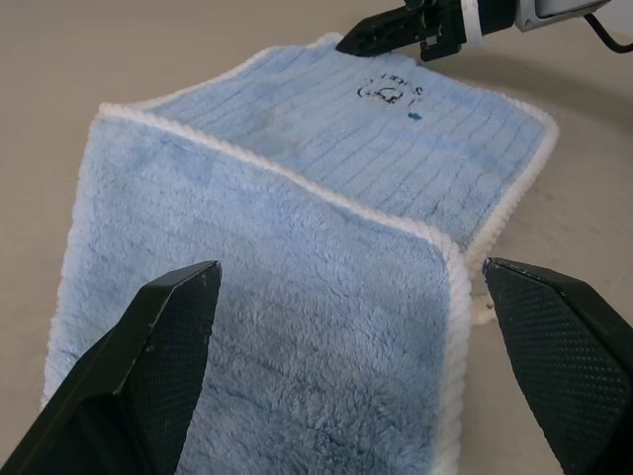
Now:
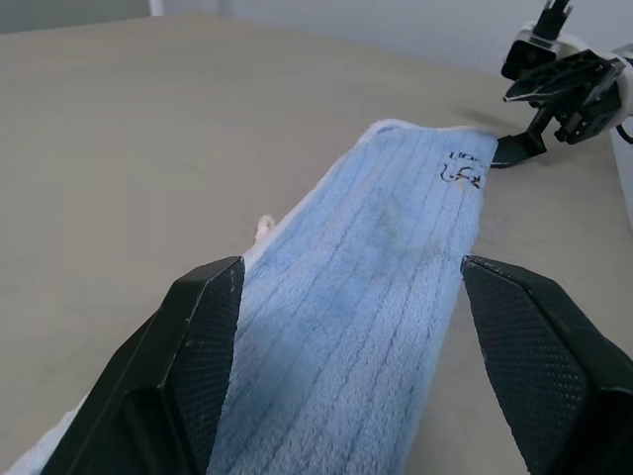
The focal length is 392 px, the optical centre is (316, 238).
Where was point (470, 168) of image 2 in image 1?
moved
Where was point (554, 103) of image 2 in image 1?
moved
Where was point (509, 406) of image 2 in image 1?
on the gripper
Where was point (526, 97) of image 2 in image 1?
moved
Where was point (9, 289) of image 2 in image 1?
out of view
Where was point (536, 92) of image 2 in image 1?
moved
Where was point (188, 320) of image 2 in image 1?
on the gripper
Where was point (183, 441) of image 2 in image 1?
on the gripper
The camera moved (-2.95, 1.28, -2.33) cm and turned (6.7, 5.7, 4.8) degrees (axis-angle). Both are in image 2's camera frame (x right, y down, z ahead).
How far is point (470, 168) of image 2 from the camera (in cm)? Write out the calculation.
Same point in image 1: it moved, so can't triangulate
Estimated depth ≈ 29.3 cm
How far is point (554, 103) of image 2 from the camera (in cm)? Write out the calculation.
Same point in image 1: it moved, so can't triangulate
Estimated depth ≈ 32.9 cm
